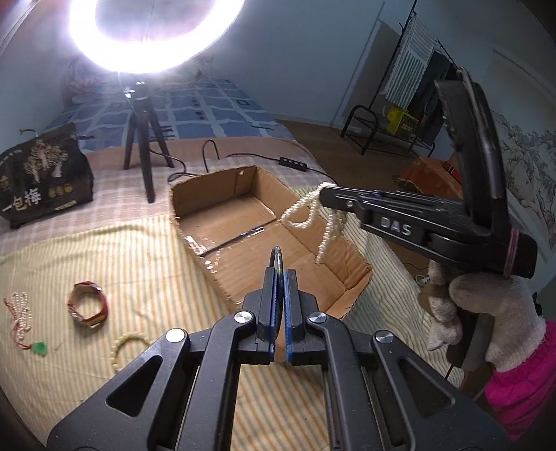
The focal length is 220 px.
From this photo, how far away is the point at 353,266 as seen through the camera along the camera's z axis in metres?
0.293

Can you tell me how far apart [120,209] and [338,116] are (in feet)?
7.253

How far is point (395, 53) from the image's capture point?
1.160 meters

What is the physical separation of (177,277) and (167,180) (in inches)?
8.36

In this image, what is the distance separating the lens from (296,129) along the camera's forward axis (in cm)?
171.1

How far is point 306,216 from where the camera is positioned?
33.2cm

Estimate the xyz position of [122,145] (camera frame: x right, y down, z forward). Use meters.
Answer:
(-0.410, -0.207, 0.431)

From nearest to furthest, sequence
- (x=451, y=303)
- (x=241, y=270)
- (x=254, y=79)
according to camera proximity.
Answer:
(x=451, y=303)
(x=241, y=270)
(x=254, y=79)

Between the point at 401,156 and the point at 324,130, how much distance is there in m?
1.066

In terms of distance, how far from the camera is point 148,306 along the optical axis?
21.5 centimetres

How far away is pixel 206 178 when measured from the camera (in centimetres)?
31.1

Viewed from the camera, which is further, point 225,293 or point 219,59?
point 219,59

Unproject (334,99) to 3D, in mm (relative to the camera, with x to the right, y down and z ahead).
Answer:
(560, -1239, 1813)

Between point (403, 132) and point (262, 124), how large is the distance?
1.861 metres

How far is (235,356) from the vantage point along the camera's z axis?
63 millimetres

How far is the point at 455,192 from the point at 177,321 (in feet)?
5.454

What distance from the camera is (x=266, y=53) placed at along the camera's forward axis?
4.144ft

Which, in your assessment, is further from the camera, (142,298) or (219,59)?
(219,59)

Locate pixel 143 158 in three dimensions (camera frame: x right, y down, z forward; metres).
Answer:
(-0.226, -0.111, 0.300)

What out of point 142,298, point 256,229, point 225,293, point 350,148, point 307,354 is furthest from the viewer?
point 350,148

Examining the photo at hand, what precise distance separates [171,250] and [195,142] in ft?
1.077

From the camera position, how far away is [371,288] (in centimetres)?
33.1

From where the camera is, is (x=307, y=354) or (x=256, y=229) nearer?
(x=307, y=354)
